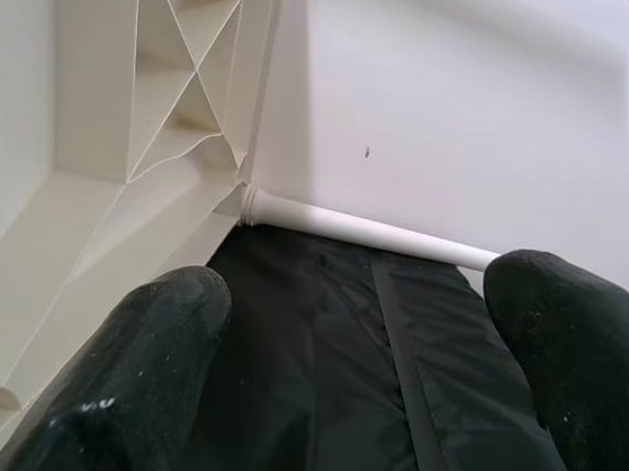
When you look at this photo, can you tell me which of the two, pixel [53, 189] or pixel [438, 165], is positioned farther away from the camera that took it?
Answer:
pixel [438, 165]
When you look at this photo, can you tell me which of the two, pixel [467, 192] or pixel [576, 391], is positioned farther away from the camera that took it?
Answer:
pixel [467, 192]
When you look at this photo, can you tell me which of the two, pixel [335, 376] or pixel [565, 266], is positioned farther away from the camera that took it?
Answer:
pixel [335, 376]
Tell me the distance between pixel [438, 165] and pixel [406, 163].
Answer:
3.6 centimetres
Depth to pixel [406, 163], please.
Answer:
52.3 centimetres
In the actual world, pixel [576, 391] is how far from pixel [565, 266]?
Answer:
2.2 centimetres
